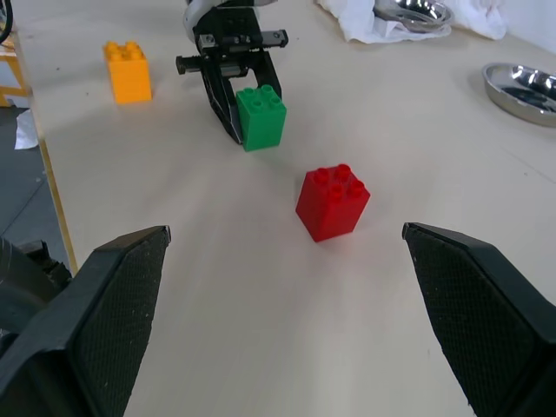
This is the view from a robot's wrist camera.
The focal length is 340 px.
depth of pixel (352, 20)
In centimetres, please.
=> 49.3 cm
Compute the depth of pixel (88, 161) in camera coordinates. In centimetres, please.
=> 24.8 cm
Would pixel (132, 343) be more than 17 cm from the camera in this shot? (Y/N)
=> N
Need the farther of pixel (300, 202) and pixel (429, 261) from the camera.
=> Pixel (300, 202)
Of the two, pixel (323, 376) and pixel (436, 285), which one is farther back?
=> Pixel (323, 376)
